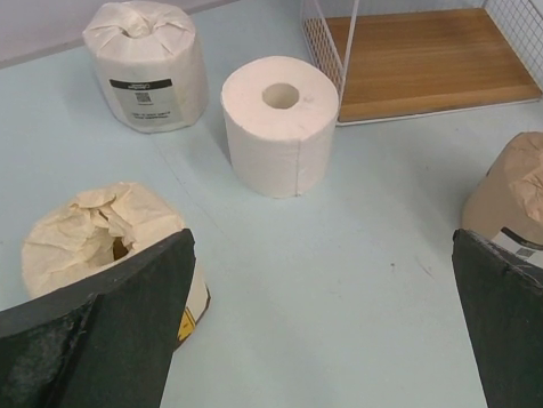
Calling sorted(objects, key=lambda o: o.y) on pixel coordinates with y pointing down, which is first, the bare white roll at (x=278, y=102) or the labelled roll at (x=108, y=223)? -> The bare white roll.
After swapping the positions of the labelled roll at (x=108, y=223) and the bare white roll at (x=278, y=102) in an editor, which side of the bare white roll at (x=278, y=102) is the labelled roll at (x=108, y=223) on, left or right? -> Right.
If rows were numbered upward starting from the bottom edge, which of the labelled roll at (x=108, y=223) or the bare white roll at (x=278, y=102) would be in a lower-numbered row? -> The labelled roll.
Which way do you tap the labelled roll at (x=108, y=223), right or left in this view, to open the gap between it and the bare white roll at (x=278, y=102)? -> Left.
